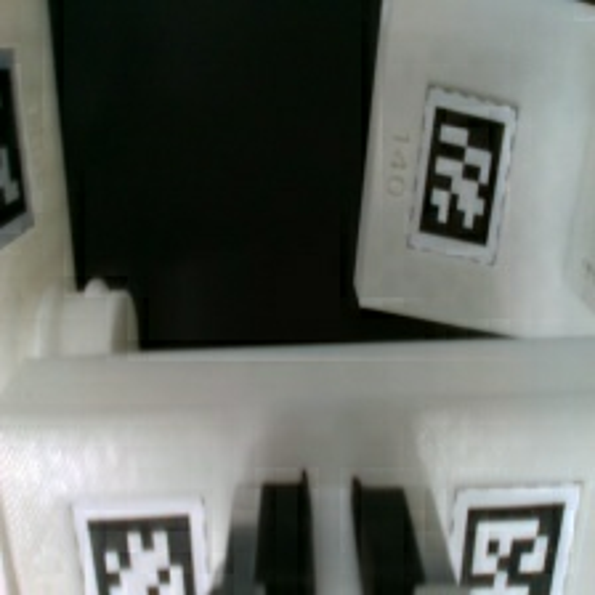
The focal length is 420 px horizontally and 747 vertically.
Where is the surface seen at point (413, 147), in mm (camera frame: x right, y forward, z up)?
(31, 116, 23)

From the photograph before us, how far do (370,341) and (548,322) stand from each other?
0.172ft

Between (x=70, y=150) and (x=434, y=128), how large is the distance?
0.346 feet

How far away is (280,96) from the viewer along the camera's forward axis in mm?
124

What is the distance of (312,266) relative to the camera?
134mm

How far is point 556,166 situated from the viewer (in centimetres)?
11.7

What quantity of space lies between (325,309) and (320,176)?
0.080 feet

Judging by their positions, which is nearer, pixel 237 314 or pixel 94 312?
pixel 94 312

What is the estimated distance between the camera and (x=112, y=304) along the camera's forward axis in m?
0.10

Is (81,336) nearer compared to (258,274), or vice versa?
(81,336)

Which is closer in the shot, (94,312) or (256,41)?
(94,312)

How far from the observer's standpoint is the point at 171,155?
126 mm

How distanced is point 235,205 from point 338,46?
0.134ft

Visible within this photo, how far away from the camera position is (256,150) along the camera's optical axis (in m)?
0.13

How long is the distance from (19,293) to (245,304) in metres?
0.06

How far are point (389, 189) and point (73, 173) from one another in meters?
0.09

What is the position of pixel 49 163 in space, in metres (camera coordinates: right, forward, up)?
(-0.071, 0.118, 0.020)

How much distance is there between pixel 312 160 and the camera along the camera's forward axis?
0.13 metres

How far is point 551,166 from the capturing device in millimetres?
117

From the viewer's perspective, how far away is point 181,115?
124 millimetres

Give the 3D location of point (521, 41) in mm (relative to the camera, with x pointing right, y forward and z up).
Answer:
(59, 113, 38)
